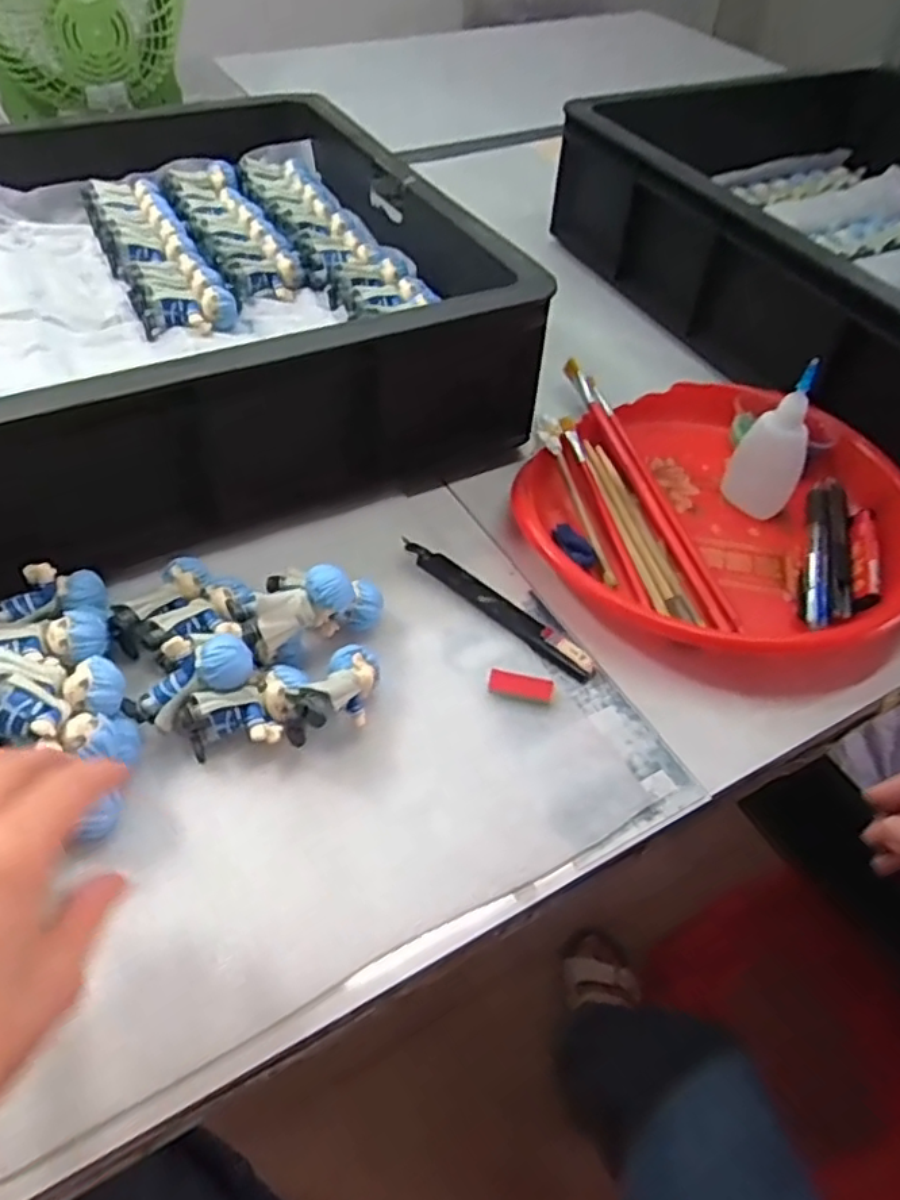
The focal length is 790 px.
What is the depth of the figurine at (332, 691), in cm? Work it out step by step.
Edges: (286, 710), (379, 677)
Physical size across the line of sight ≈ 4.9 cm
Apparent size = √((379 − 286)² + (710 − 677)²) = 99 px
Distance = focal length × physical size ÷ apparent size = 790 × 4.9 ÷ 99 = 39.1 cm
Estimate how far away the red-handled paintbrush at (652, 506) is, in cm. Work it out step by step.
Edges: (567, 360), (731, 632)
Physical size across the line of sight ≈ 21.3 cm
Apparent size = √((731 − 567)² + (632 − 360)²) = 318 px
Distance = focal length × physical size ÷ apparent size = 790 × 21.3 ÷ 318 = 52.9 cm
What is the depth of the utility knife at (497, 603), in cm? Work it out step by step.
Edges: (403, 542), (595, 675)
Physical size across the line of sight ≈ 13.5 cm
Apparent size = √((595 − 403)² + (675 − 542)²) = 234 px
Distance = focal length × physical size ÷ apparent size = 790 × 13.5 ÷ 234 = 45.6 cm
